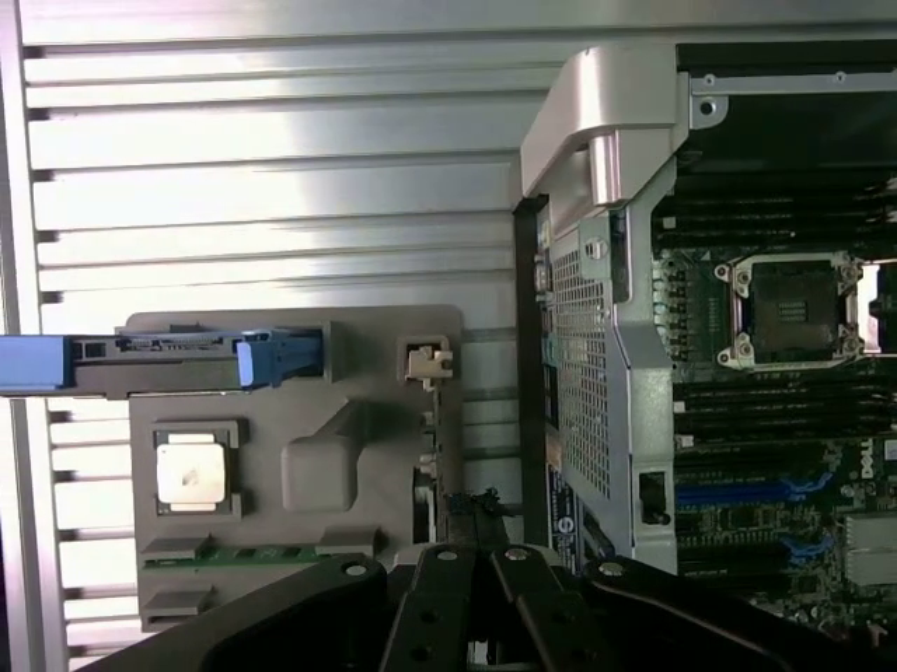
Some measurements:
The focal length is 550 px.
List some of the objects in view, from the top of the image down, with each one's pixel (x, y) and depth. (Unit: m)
computer motherboard: [775, 304]; 0.354 m
green RAM module: [210, 556]; 0.346 m

